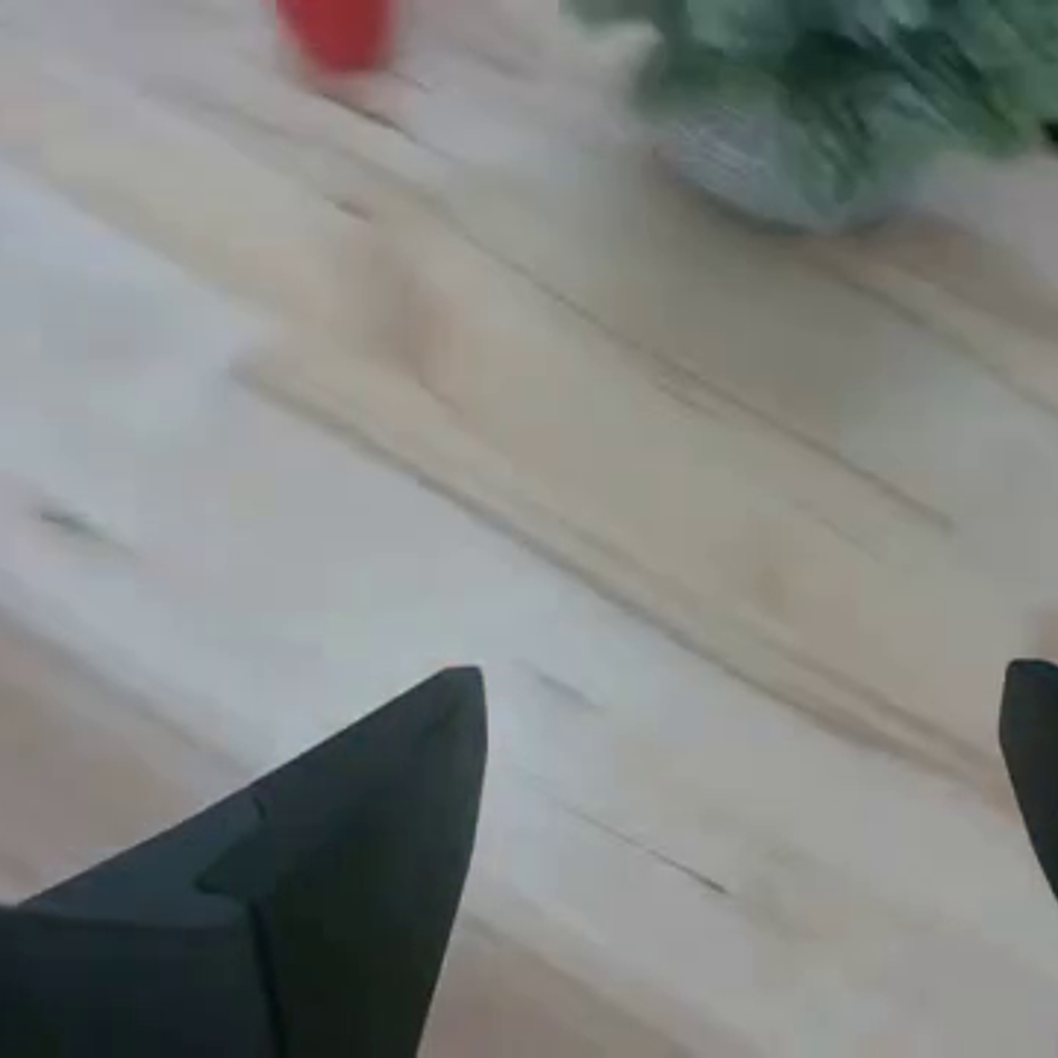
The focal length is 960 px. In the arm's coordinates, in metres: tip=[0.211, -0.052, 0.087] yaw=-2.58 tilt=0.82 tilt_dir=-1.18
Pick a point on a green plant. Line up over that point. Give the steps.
Green plant: at (903, 77)
Going straight down, the gripper lands at: (614, 836)
Gap right in the picture ≈ 0.048 m
Gap up in the picture ≈ 0.146 m
Picture right, in the arm's axes = (cos(yaw), sin(yaw)) = (cos(-2.58), sin(-2.58)) = (-0.846, -0.533)
Picture up, in the arm's axes = (-sin(yaw), cos(yaw)) = (0.533, -0.846)
Move = gap right × picture right + gap up × picture up = 0.048 × (-0.846, -0.533) + 0.146 × (0.533, -0.846) = (0.037, -0.149) m
New position = tip + move = (0.211, -0.052) + (0.037, -0.149) = (0.248, -0.201) m
Length of the move = √(0.037² + (-0.149)²) = 0.154 m
Lined up before the move (within 0.02 m)? 0.154 ≥ 0.02, so no
